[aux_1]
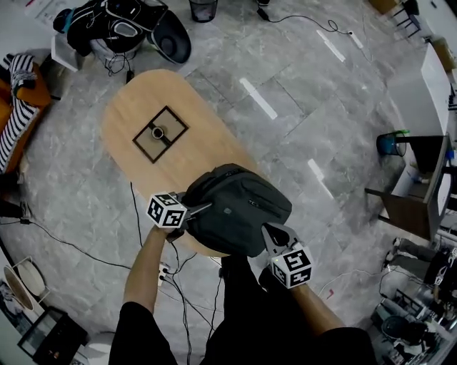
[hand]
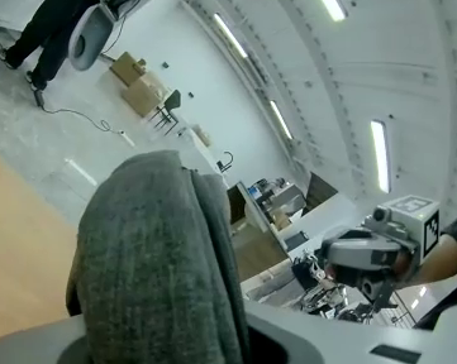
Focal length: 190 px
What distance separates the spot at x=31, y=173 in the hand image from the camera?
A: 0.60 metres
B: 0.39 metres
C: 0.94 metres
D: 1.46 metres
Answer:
A
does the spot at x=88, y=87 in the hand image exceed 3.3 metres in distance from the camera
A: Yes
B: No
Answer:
B
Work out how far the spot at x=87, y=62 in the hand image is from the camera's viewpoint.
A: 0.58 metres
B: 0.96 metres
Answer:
B
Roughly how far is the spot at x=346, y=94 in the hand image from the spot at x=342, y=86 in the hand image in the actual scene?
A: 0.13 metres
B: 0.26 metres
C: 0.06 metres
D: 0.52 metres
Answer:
A
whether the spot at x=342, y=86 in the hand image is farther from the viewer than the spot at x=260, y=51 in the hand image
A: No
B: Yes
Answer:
A
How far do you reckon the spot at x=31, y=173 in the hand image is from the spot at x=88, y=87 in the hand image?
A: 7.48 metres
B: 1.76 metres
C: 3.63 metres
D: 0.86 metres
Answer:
B
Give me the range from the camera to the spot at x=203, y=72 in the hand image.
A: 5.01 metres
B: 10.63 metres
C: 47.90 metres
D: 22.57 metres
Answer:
A
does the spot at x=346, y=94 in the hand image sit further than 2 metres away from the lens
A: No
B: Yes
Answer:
B
